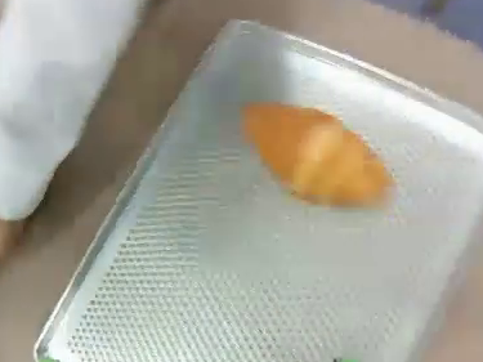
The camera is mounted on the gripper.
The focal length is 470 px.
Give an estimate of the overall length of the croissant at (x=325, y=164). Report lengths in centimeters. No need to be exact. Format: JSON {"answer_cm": 14}
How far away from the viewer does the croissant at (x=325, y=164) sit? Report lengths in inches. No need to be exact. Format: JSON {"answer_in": 14}
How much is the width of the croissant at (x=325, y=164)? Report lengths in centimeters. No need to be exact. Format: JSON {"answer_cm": 7}
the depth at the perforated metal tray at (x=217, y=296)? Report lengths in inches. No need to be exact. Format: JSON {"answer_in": 16}
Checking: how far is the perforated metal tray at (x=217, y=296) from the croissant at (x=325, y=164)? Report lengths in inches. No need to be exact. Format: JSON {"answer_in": 6}
